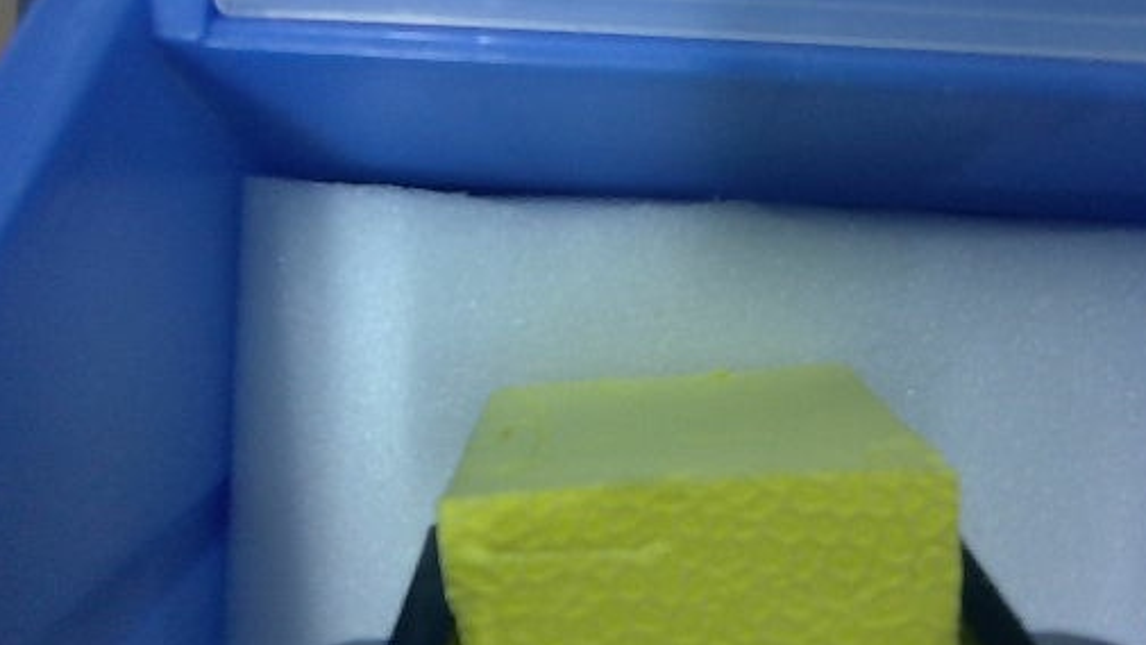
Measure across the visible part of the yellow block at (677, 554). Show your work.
Physical size ≈ 5.9 cm
Opposite edges: (441, 554), (958, 554)
Apparent size = 958 - 441 = 517 px
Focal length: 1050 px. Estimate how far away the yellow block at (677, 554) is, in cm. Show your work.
Depth = focal length × physical size / apparent size = 1050 × 5.9 / 517 = 12.0 cm
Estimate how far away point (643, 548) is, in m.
0.118
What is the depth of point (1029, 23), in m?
0.149
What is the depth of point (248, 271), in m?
0.179
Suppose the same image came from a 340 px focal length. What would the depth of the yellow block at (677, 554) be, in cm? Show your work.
Depth = focal length × physical size / apparent size = 340 × 5.9 / 517 = 3.9 cm
